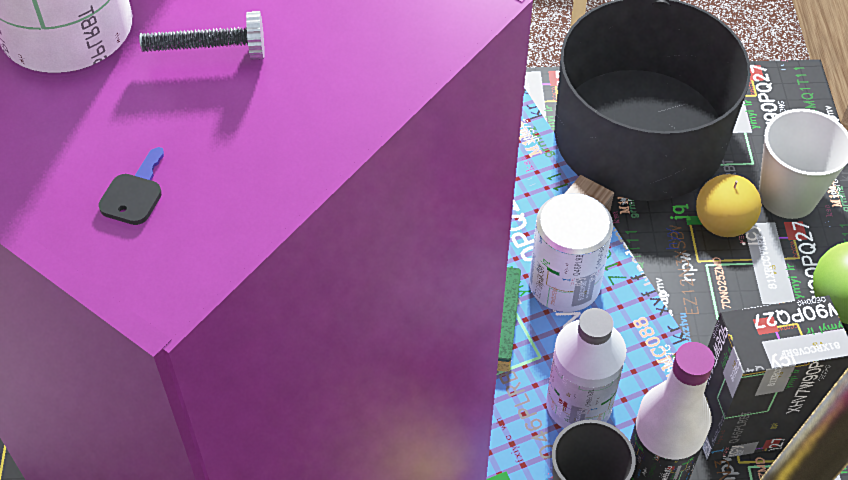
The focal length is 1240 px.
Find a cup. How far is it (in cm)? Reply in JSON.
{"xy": [801, 151], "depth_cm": 134.5}
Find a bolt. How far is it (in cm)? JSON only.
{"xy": [210, 38], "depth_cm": 62.7}
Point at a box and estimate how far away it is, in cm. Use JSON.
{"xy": [771, 373], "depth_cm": 104.7}
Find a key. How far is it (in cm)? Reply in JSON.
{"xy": [133, 193], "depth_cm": 58.4}
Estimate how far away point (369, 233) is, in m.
0.647
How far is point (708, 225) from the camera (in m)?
1.300
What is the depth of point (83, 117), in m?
0.616
